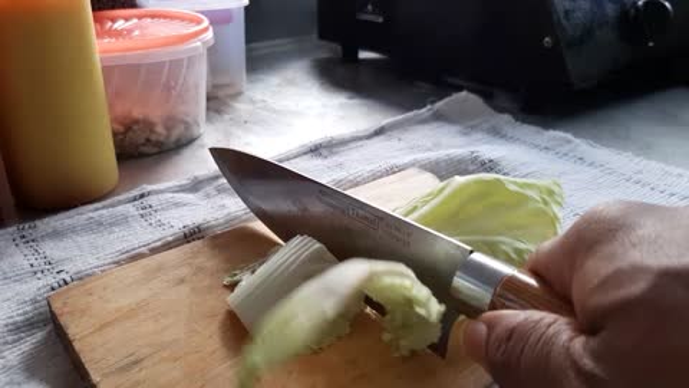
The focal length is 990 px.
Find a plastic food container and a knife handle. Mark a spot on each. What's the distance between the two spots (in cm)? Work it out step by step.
Plastic food container: at (154, 76), depth ≈ 84.7 cm
Knife handle: at (501, 289), depth ≈ 55.9 cm
Difference across the image ≈ 29.6 cm
Depth difference = 84.7 - 55.9 = 28.8 cm
Total distance = sqrt(difference across the image^2 + depth difference^2) = sqrt(29.6^2 + 28.8^2) = 41.3 cm
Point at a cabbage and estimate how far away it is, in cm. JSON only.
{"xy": [491, 213], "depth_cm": 68.7}
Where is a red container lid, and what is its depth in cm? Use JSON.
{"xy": [147, 29], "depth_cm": 88.4}
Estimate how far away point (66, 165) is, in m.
0.741
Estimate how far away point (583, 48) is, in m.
0.926
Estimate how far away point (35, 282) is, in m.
0.676
